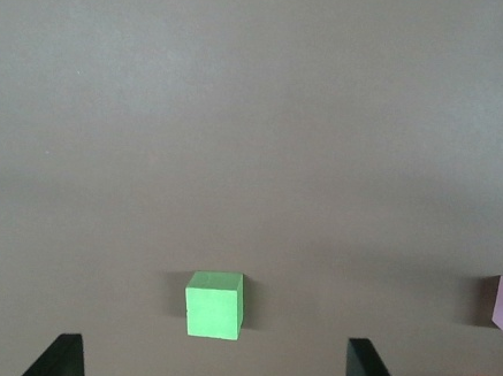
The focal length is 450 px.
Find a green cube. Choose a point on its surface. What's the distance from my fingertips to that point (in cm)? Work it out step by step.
Where the fingertips would meet: at (216, 360), depth ≈ 16.4 cm
Green cube: at (214, 305), depth ≈ 50.8 cm
Ahead = object depth - fingertip depth = 50.8 - 16.4 = 34.4 cm
Right of the fingertips ≈ -2.3 cm
Down from the fingertips ≈ 6.6 cm
Distance = √(ahead² + right² + down²) = √(34.4² + (-2.3)² + 6.6²) = 35.1 cm
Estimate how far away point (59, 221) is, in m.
0.571
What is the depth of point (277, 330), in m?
0.571
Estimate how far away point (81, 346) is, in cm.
15.1
